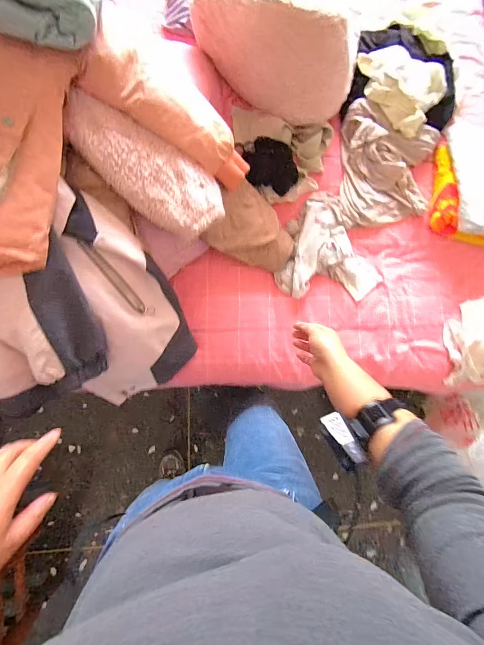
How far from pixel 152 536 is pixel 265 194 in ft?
2.157

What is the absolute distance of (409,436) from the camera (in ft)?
1.195

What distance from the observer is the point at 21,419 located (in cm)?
105.0

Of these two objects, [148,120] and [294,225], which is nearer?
[148,120]

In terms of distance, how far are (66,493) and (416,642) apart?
120.9 centimetres

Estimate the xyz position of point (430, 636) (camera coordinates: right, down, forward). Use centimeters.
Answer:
(9.3, 15.6, 15.8)

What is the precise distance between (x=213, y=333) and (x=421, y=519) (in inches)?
18.76

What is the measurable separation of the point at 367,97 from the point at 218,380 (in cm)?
71.7

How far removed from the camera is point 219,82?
0.723 metres

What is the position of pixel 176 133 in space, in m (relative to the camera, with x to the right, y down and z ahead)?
(-0.106, -0.306, 0.518)

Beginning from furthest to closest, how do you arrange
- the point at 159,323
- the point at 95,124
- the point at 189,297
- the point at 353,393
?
the point at 189,297, the point at 159,323, the point at 95,124, the point at 353,393

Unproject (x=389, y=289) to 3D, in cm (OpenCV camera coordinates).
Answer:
(33.9, -7.6, 73.7)

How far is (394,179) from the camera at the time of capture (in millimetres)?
732

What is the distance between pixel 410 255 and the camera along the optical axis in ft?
2.463

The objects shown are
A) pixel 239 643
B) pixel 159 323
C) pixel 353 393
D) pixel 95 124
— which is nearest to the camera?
pixel 239 643

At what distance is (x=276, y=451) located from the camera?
0.572 m

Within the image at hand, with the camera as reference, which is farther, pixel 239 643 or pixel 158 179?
pixel 158 179

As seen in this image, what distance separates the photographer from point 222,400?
3.890 feet

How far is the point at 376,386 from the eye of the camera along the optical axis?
434mm

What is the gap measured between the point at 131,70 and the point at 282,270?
1.418 ft

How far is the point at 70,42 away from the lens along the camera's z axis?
42.6 centimetres

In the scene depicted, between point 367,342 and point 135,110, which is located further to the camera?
point 367,342

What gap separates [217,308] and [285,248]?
19.6 centimetres
